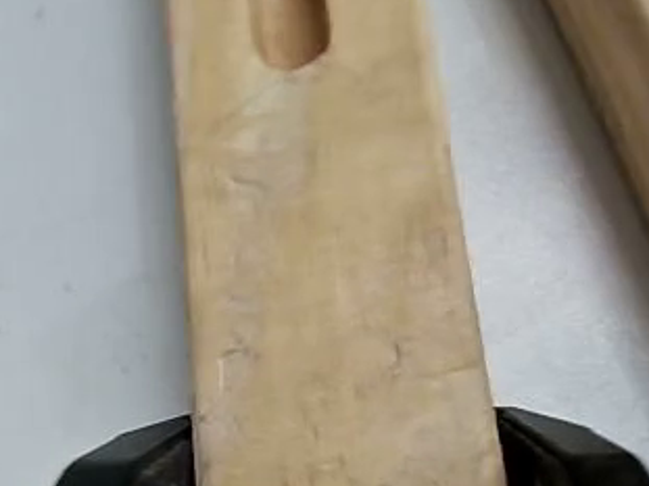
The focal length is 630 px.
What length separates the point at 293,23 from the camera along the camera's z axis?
4.33 inches

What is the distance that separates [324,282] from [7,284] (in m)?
0.062

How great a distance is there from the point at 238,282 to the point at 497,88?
0.064 meters

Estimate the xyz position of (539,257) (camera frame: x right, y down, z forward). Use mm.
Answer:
(36, 3, 108)

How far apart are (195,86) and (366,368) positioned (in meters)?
0.049

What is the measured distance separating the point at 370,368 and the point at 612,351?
0.151 feet

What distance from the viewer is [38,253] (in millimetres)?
115

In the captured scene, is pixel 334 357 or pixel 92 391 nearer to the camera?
pixel 334 357

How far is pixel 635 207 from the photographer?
0.111m

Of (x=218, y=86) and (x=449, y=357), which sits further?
(x=218, y=86)

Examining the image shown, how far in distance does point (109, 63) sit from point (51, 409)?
0.066 metres

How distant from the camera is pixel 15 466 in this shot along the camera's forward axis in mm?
99

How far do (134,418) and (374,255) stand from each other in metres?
0.049

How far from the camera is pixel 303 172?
0.308 feet

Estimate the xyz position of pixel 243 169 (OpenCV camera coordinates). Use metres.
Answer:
(-0.011, -0.010, 0.094)

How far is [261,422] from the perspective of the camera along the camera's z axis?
0.253ft

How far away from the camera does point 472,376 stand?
7.8cm

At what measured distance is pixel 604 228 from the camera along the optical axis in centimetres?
11.0

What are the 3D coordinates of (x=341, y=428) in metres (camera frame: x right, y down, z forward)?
(0.002, 0.023, 0.076)

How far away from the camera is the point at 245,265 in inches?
3.44
